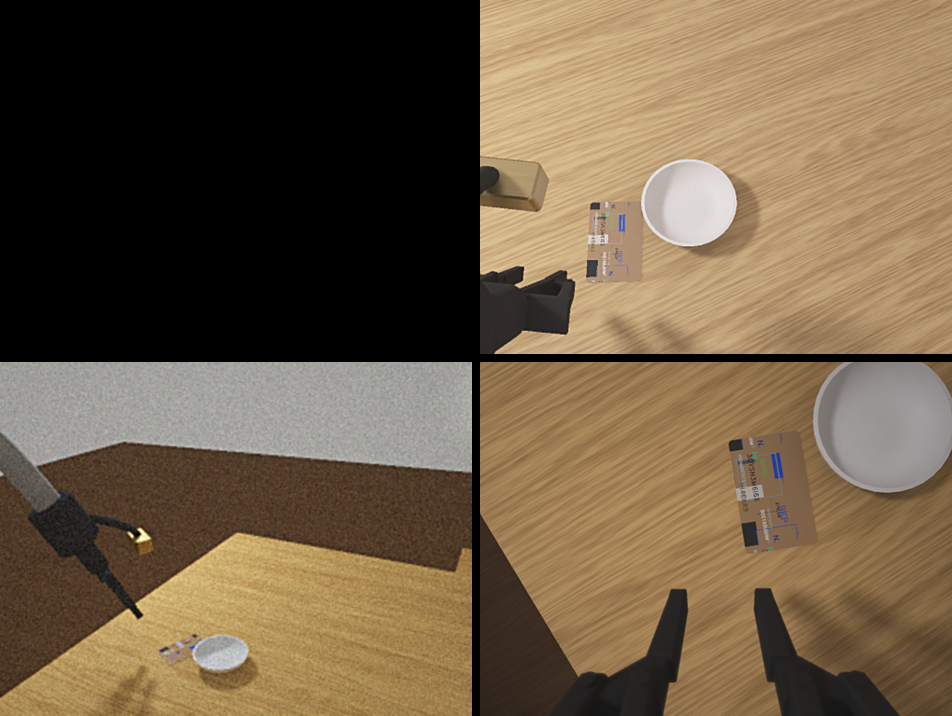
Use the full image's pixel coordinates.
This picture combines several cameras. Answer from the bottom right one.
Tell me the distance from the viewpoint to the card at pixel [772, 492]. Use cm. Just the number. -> 19.8
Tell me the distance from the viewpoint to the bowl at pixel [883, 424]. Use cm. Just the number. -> 19.8
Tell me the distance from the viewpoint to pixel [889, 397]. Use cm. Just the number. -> 19.7
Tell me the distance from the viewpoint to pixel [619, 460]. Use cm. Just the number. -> 19.9
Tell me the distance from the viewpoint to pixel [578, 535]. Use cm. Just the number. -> 19.6
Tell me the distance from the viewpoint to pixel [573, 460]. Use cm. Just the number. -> 19.8
